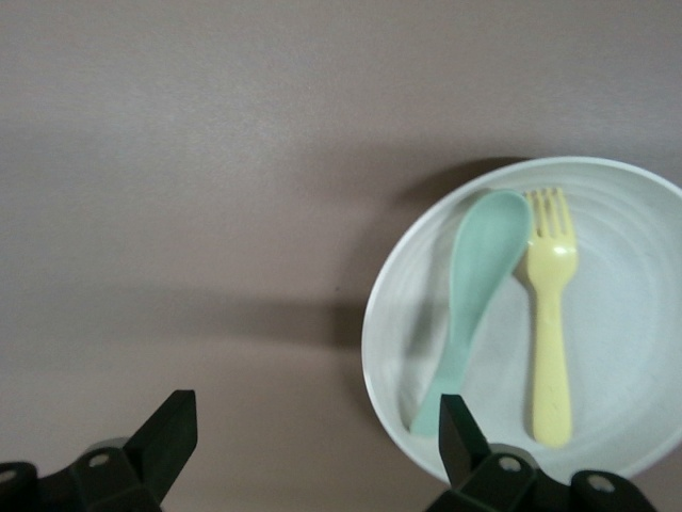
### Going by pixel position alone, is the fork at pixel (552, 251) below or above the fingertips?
In the photo, the fork at pixel (552, 251) is above the fingertips.

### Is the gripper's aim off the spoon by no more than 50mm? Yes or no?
No

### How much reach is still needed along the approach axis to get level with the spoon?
Estimated 58mm.

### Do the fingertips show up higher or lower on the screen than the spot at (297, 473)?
In the image, the fingertips appear higher than the spot at (297, 473).

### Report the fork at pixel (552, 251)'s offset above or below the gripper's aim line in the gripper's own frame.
Move 62mm up.

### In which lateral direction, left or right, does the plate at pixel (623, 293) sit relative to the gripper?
Easy: right.

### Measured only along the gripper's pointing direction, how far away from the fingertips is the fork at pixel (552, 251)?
Close to 60mm.

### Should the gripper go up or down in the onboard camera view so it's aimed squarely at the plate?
That's a move up.

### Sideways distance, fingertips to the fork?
Probably 121mm right.

